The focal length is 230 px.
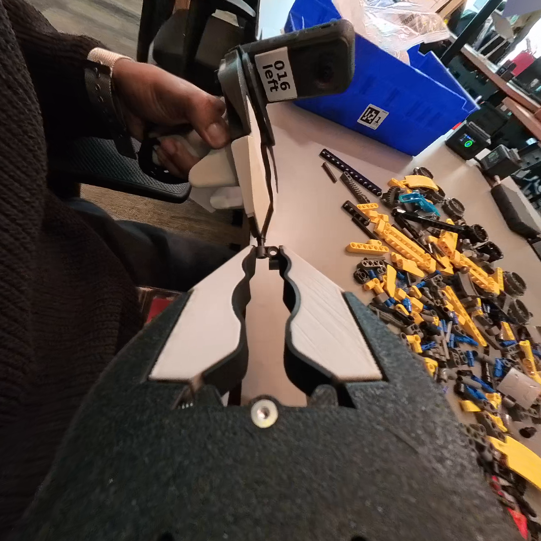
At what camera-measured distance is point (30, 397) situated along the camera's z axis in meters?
0.126

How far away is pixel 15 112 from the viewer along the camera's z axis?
10.4 centimetres

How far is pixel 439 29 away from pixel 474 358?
0.481 meters

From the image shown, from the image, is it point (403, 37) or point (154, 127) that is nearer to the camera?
point (154, 127)

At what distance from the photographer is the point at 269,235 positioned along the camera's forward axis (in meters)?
0.214

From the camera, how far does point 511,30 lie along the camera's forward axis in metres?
2.042

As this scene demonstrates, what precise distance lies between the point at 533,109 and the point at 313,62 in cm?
258.4

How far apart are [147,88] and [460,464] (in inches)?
10.04

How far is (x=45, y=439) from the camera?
126 mm

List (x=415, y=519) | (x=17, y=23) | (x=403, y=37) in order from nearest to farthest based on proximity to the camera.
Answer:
(x=415, y=519), (x=17, y=23), (x=403, y=37)

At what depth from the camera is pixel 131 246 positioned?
27.0 centimetres

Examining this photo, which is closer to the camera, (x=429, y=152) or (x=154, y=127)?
(x=154, y=127)

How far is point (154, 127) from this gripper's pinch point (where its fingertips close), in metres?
0.158

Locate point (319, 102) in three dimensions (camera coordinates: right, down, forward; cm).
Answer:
(7.7, -25.9, 35.2)

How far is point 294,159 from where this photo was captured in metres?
0.288

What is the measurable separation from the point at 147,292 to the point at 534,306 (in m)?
0.551

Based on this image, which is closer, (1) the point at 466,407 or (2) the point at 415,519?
(2) the point at 415,519

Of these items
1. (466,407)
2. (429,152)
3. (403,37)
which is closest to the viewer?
(466,407)

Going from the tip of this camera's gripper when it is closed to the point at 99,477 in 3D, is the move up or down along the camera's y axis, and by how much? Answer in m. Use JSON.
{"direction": "down", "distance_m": 0.054}

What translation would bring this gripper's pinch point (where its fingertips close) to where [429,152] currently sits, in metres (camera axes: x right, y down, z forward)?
(0.345, -0.242, 0.339)

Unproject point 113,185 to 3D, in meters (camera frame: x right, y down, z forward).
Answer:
(-0.176, -0.096, 0.255)

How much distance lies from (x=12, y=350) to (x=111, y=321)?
87mm

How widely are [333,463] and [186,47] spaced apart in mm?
1061

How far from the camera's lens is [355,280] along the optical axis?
0.751ft

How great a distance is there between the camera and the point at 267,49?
0.614 ft

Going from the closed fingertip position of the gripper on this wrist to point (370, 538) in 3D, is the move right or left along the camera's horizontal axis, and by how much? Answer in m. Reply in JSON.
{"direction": "right", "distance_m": 0.016}

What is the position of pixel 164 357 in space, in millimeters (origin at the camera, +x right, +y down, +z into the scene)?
(-32, 26, 69)
